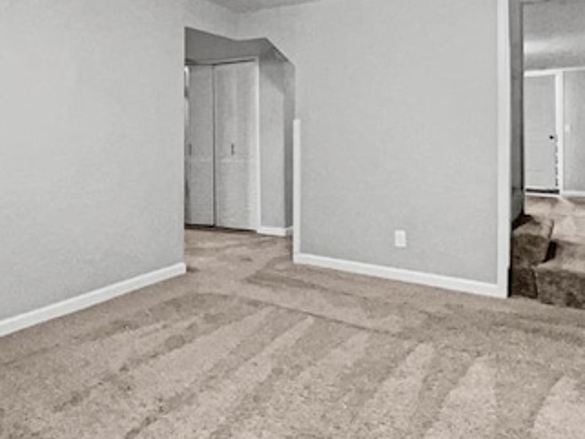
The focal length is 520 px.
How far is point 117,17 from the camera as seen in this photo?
3.46 m

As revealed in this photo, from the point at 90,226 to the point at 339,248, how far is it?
2.02 metres

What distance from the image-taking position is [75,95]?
3.23 metres

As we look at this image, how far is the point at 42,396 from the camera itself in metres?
2.22

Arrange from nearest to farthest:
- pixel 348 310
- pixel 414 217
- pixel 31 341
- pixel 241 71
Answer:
1. pixel 31 341
2. pixel 348 310
3. pixel 414 217
4. pixel 241 71

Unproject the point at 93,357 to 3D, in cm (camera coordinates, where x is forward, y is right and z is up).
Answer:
(261, -101, -69)

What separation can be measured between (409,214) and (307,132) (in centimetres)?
110

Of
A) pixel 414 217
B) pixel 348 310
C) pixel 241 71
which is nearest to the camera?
pixel 348 310

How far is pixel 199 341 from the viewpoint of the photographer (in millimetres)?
2849

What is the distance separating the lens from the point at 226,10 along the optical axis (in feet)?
15.0

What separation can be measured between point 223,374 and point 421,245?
7.00 ft

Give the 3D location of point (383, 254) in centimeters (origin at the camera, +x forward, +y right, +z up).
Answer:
(423, 71, -26)

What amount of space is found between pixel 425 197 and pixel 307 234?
1078mm

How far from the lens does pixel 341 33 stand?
13.8 feet

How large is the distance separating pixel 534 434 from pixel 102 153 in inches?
113

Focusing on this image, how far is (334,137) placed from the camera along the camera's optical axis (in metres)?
4.33

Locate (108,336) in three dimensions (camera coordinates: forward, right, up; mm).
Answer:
(2896, -1036, -646)

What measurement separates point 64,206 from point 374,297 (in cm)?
214

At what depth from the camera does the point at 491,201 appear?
378 centimetres

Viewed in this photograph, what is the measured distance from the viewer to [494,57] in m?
3.65

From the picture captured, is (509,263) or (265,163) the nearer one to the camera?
(509,263)

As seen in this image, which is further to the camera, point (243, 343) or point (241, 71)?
point (241, 71)

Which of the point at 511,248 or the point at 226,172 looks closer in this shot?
the point at 511,248
